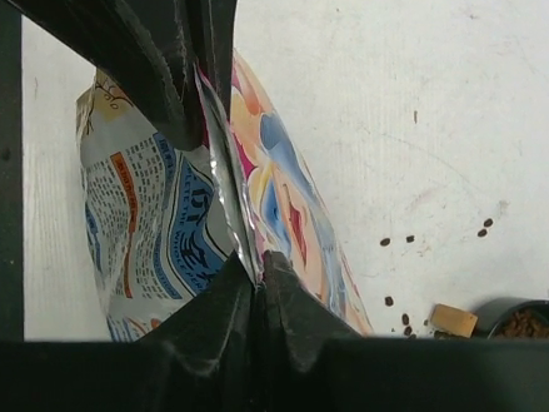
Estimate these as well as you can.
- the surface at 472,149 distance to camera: 19 inches
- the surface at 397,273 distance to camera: 18 inches
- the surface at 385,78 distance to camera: 18 inches
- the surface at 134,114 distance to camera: 8 inches
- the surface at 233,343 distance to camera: 3 inches
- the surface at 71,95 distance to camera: 15 inches
